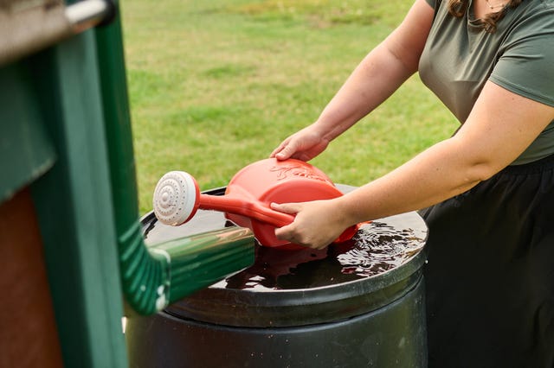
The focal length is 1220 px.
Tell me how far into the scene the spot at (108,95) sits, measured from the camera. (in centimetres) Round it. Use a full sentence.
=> In this image, the depth of the spot at (108,95) is roughly 176cm.
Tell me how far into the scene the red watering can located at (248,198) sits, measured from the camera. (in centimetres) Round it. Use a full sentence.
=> In this image, the depth of the red watering can located at (248,198) is roughly 243cm.
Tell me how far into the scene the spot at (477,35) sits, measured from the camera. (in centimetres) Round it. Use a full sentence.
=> In this image, the depth of the spot at (477,35) is roughly 253cm.
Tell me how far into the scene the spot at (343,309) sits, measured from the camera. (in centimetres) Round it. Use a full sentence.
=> In this image, the depth of the spot at (343,309) is roughly 224cm.
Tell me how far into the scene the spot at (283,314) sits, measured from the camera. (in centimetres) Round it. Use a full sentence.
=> In this image, the depth of the spot at (283,314) is roughly 222cm.
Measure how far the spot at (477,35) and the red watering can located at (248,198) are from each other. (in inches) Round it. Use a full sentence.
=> The actual distance between the spot at (477,35) and the red watering can located at (248,198) is close to 23in.
